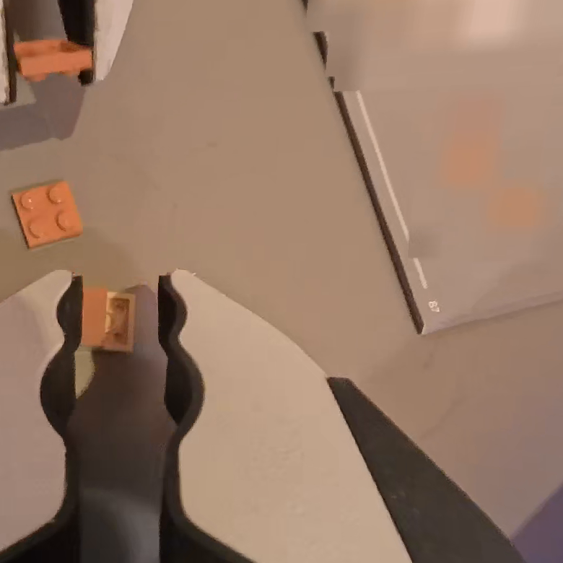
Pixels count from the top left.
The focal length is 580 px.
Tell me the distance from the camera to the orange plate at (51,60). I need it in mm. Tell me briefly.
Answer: Roughly 118 millimetres from the viewpoint.
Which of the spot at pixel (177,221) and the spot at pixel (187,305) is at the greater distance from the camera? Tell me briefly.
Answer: The spot at pixel (177,221), it's more distant.
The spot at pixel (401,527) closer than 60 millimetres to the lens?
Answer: no
